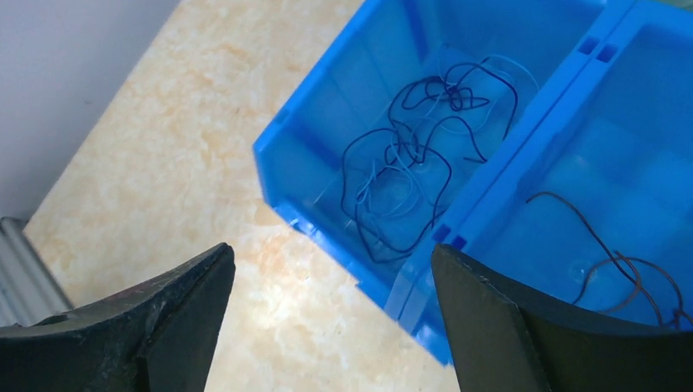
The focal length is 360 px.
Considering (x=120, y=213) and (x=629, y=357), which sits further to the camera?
(x=120, y=213)

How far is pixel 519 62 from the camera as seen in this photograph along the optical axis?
11.53 inches

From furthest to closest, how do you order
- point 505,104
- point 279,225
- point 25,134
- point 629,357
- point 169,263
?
point 25,134 > point 169,263 > point 279,225 > point 505,104 > point 629,357

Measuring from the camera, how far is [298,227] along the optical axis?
304mm

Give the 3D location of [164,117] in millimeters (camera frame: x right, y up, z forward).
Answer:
(-238, 103, 470)

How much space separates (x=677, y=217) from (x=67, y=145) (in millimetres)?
732

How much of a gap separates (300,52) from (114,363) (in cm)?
40.1

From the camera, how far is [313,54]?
412mm

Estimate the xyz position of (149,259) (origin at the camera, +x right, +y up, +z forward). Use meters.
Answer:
(-0.231, -0.075, 0.421)

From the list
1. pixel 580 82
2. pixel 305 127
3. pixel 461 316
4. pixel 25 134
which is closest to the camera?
pixel 461 316

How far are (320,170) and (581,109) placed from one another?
0.669ft

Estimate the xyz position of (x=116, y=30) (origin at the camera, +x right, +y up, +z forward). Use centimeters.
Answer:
(-33.2, 23.8, 51.8)

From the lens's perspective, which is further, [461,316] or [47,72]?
[47,72]

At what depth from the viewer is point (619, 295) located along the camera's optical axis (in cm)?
26.0

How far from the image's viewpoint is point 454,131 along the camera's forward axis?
1.080 ft

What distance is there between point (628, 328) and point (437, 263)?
8.2 centimetres

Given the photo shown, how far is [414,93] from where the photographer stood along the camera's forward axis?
0.352 metres

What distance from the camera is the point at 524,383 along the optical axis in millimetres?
77

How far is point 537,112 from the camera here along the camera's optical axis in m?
0.205

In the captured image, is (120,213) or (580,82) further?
(120,213)

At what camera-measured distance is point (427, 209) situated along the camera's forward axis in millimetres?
321

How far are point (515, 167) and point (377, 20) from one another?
0.503ft

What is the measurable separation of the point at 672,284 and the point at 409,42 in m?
0.270
